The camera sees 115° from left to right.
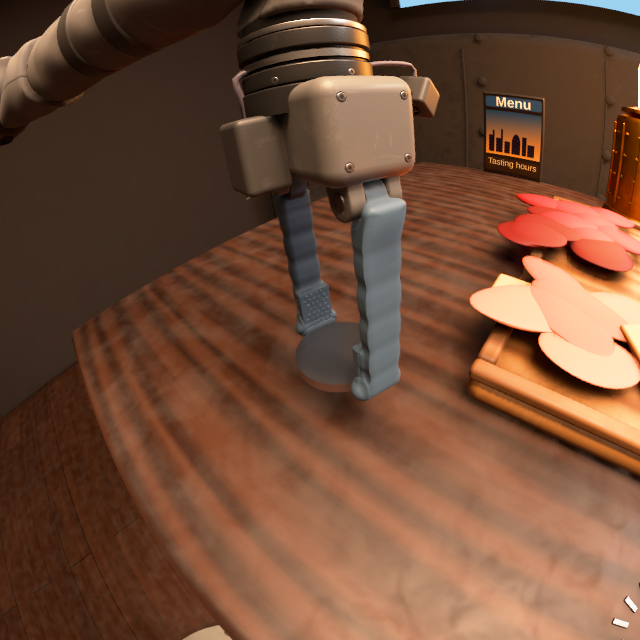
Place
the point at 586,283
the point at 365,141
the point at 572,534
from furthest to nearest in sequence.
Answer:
the point at 586,283 > the point at 572,534 > the point at 365,141

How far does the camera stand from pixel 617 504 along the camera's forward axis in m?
0.14

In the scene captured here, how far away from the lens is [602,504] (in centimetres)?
14.7

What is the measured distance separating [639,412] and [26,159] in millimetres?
2194

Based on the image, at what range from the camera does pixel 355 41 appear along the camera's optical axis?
0.319 feet

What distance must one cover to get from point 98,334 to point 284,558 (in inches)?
17.52

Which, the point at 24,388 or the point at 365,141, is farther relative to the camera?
the point at 24,388

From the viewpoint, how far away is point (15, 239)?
1109 mm

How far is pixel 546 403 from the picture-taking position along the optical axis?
195 millimetres

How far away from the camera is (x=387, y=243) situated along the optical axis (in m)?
0.14

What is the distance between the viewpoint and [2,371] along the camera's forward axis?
1204mm

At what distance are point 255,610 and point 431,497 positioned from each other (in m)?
0.15

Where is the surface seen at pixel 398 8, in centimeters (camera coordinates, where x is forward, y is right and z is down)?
(149.0, 57.8, -229.4)

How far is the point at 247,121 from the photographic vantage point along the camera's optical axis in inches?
4.37

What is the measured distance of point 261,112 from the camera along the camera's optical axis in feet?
0.37

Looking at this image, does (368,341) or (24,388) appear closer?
(368,341)

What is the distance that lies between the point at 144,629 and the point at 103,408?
89.0 cm

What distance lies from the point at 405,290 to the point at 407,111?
316mm

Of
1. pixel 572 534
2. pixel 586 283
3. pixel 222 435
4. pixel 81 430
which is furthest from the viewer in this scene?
pixel 81 430

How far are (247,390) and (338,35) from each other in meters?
0.29

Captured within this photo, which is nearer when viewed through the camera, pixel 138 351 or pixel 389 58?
pixel 138 351

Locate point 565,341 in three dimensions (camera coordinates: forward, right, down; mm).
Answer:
(220, 214, 19)

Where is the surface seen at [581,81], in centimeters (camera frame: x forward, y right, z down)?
(81.2, 121.3, -110.6)
